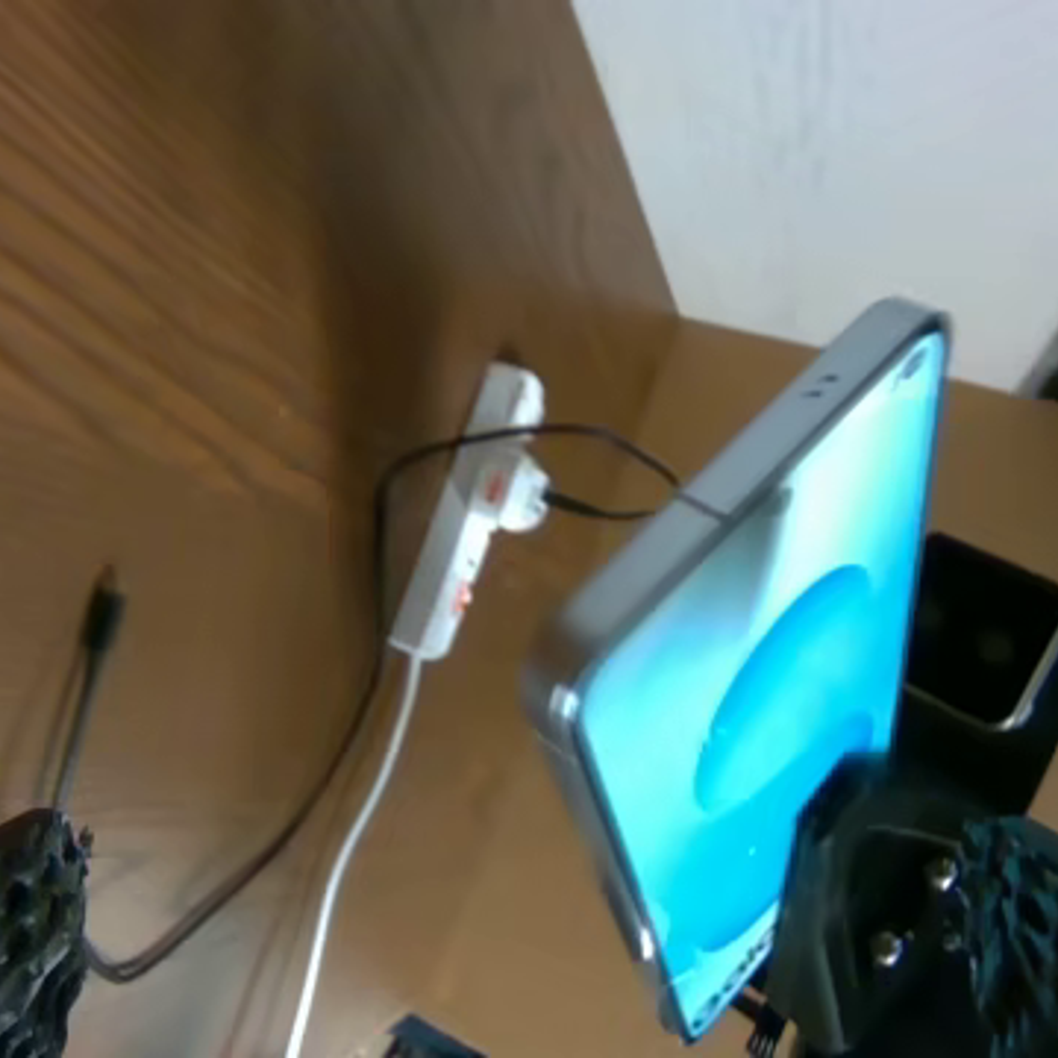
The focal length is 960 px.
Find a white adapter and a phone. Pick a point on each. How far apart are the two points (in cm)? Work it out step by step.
White adapter: pixel (492, 498), depth ≈ 61.8 cm
Phone: pixel (721, 656), depth ≈ 11.4 cm
Difference across the image ≈ 5.6 cm
Depth difference = 61.8 − 11.4 = 50.4 cm
Straight-line distance = √(difference across the image² + depth difference²) = √(5.6² + 50.4²) = 50.7 cm
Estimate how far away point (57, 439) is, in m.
0.33
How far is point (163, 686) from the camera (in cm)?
43.3
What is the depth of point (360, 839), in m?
0.69
